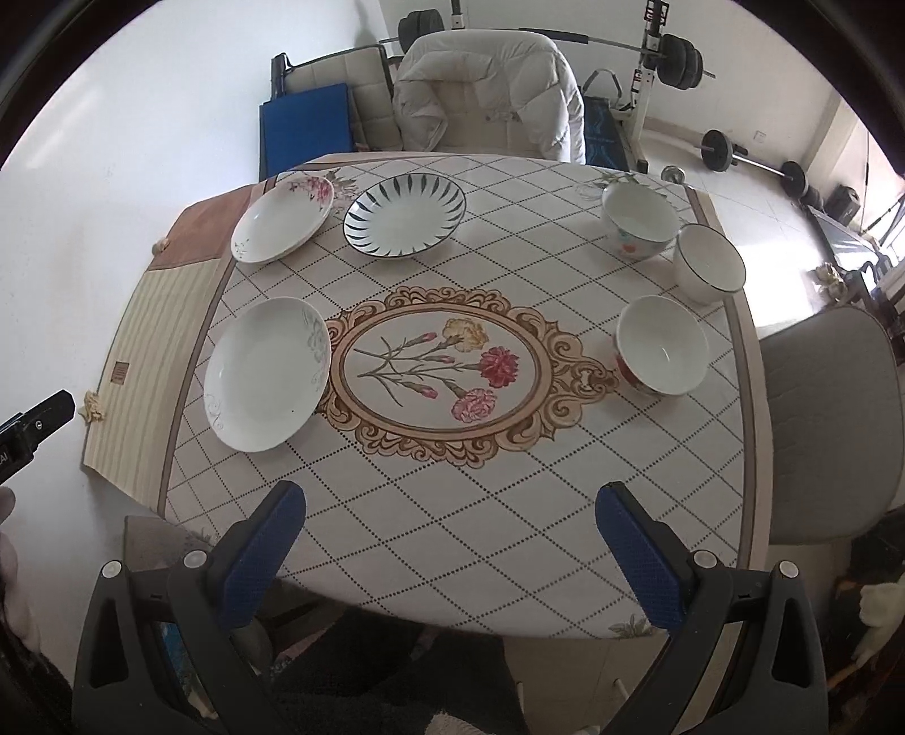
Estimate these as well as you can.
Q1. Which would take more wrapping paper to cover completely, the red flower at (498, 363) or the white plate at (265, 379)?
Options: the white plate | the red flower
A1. the white plate

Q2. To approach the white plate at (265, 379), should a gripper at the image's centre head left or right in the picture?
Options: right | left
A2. left

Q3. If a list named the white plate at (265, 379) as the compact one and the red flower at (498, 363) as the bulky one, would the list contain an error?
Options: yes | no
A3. yes

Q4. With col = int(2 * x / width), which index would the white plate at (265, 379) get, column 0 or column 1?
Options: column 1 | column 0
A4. column 0

